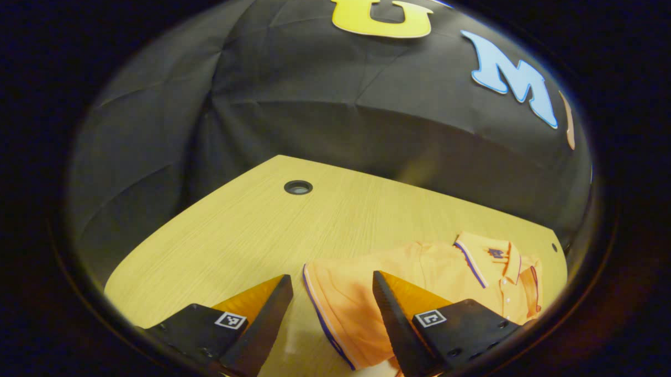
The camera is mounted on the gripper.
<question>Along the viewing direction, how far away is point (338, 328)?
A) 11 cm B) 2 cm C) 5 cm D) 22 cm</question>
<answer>A</answer>
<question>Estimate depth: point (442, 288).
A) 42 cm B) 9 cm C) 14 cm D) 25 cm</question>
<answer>C</answer>
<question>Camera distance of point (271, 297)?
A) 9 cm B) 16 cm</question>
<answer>A</answer>
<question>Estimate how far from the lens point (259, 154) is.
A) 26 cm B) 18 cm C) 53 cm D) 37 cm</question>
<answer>C</answer>
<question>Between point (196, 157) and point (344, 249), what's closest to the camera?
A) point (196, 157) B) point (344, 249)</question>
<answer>B</answer>
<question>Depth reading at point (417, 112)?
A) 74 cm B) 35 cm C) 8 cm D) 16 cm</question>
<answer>B</answer>
